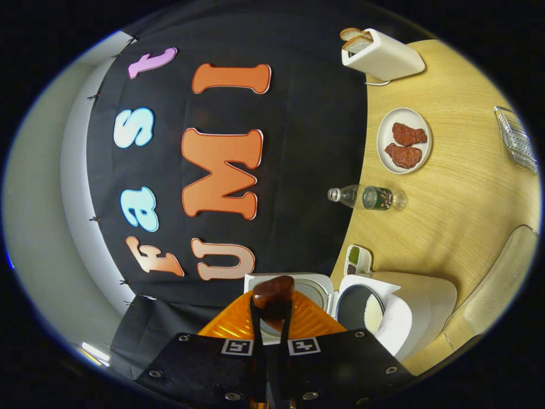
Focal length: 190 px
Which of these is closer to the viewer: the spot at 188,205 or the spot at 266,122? Of the two, the spot at 188,205 and the spot at 266,122, the one nearest the camera is the spot at 266,122.
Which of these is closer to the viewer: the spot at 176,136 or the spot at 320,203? Of the two, the spot at 176,136 and the spot at 320,203, the one nearest the camera is the spot at 176,136.
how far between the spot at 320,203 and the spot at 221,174 From the spot at 320,203 to the spot at 221,174 it is 40.1 centimeters.
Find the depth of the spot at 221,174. The spot at 221,174 appears at a camera distance of 63.3 centimeters.
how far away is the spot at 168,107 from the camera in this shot The range from the camera to the spot at 168,107 is 51.3 centimeters.
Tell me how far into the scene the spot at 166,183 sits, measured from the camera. From where the picture was taken, the spot at 166,183 is about 63.2 centimeters away.
